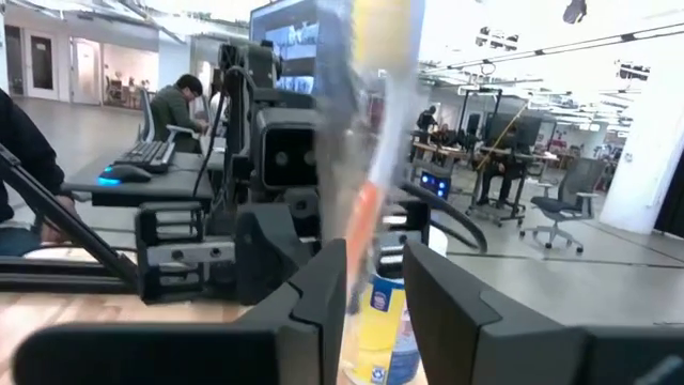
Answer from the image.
The camera depth at the surface at (148,33) is 4.67m.
From where the picture was taken, the surface at (590,253) is about 3.88m away.
The direct distance between the surface at (625,248) and the surface at (644,259) works out to 0.28m.
